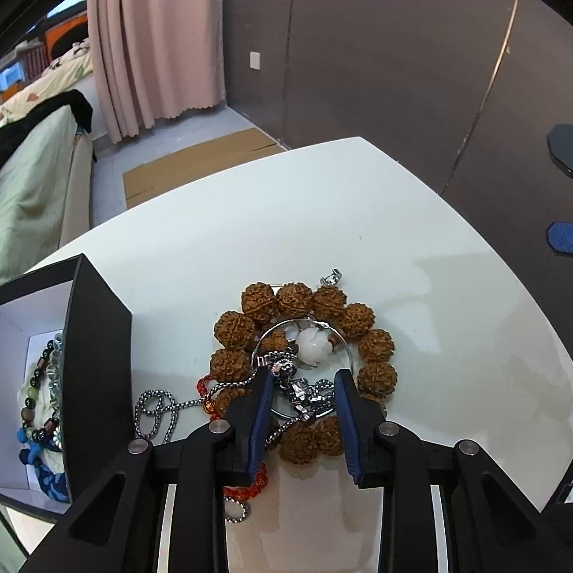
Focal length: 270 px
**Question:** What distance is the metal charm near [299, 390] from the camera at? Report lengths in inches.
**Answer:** 5 inches

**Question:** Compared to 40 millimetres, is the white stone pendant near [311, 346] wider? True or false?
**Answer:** False

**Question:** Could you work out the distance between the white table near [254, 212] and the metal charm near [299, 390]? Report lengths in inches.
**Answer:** 5 inches

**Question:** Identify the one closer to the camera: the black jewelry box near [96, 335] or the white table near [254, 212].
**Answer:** The black jewelry box

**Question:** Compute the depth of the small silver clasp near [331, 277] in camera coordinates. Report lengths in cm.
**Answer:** 16 centimetres

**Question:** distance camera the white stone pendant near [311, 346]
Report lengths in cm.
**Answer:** 13 centimetres

